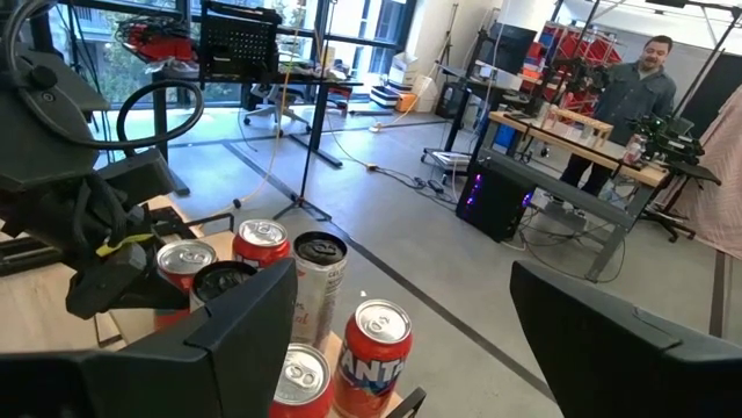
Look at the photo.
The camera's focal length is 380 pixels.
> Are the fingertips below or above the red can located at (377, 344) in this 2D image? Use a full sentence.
The fingertips appear above the red can located at (377, 344) in the 2D image.
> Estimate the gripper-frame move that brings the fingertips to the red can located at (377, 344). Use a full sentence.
The gripper should go 1.2 cm left, 17.5 cm down and 17.4 cm forward.
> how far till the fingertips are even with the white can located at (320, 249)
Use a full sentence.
Along the gripper's pointing direction, the white can located at (320, 249) lies ahead of the fingertips by 24.1 cm.
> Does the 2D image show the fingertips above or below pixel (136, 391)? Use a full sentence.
In the 2D image, the fingertips are above pixel (136, 391).
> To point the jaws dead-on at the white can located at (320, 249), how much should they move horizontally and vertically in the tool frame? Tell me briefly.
It's 6.9 cm left and 11.4 cm down.
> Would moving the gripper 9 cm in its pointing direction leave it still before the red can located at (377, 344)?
yes
